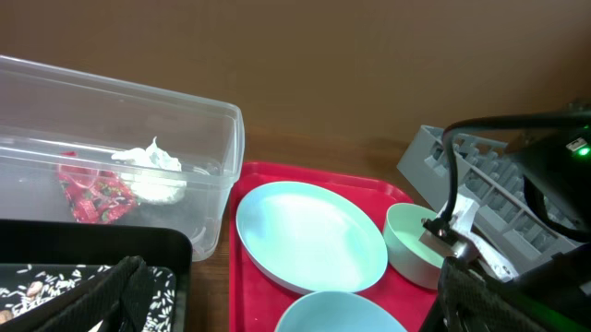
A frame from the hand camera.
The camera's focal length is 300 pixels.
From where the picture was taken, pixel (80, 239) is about 24.9 cm away.
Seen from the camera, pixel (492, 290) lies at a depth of 7.0 cm.
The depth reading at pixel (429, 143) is 56.6 cm.
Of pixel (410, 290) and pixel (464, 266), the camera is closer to pixel (464, 266).
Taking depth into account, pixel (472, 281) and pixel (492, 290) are 0.7 cm apart.
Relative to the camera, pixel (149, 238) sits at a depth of 26.2 cm.
